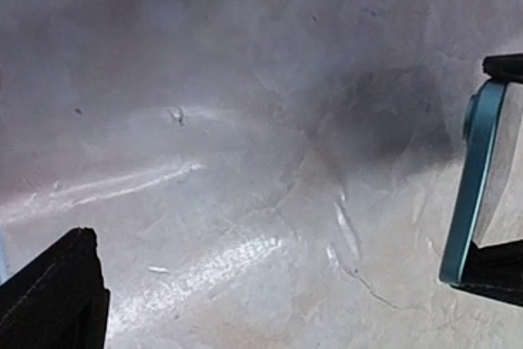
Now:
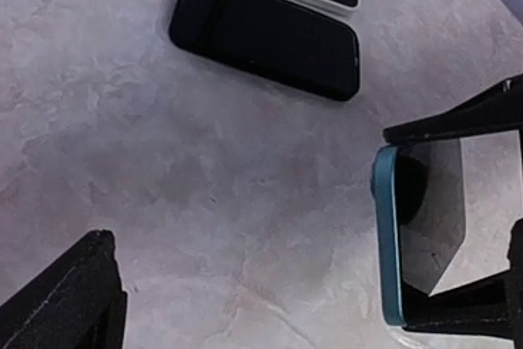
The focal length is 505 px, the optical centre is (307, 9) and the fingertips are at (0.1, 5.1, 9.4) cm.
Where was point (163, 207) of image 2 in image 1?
[251, 7]
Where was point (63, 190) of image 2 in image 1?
out of view
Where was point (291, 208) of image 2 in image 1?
[391, 62]
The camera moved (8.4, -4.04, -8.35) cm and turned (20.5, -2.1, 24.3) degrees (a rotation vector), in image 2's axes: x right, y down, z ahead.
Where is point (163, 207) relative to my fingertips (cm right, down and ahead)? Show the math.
Match in image 1: (251, 7)
Lens distortion: too large to triangulate
Depth by eye ≈ 26.5 cm
Right of the camera ≈ -8.3 cm
Down from the camera ≈ 11.3 cm
Offset = (right, down, depth) - fingertips = (-8.3, 11.3, 26.5) - (0.1, 5.1, 9.4) = (-8.4, 6.2, 17.1) cm
Between the fingers? no
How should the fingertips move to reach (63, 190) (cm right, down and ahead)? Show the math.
Match in image 1: out of view, so can't triangulate
Depth by eye ≈ 24.2 cm
Right of the camera ≈ -13.4 cm
Down from the camera ≈ 9.9 cm
Offset = (right, down, depth) - fingertips = (-13.4, 9.9, 24.2) - (0.1, 5.1, 9.4) = (-13.5, 4.8, 14.8) cm
Between the fingers? no
